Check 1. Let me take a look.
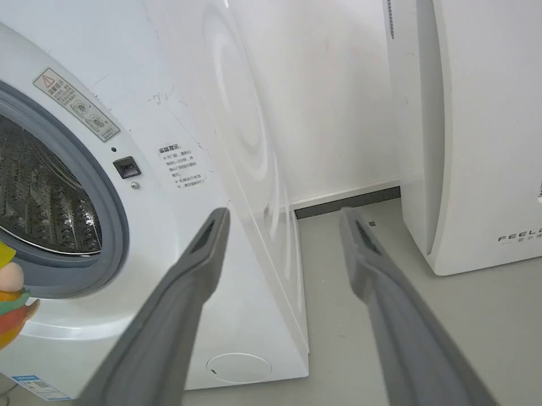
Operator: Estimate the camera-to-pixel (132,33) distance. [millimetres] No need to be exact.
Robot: 220 mm
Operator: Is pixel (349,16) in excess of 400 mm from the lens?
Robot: Yes
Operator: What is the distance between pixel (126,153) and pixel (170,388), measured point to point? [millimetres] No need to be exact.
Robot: 287 mm
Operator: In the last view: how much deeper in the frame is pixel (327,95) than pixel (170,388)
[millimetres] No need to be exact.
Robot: 669 mm
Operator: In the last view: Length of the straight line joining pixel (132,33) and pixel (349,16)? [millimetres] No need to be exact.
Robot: 585 mm
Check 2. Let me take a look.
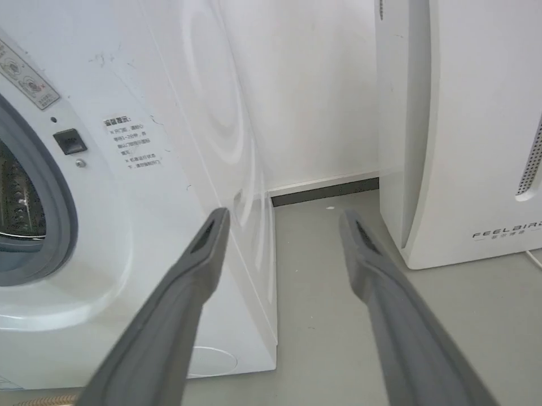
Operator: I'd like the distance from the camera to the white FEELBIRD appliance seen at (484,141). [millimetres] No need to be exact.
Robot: 399 mm
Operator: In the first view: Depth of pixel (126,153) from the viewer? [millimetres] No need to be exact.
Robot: 297 mm
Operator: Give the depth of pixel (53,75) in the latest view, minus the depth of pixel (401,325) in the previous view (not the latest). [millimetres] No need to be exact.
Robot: 139 mm
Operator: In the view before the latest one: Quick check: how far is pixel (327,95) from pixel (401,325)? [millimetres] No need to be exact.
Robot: 741 mm
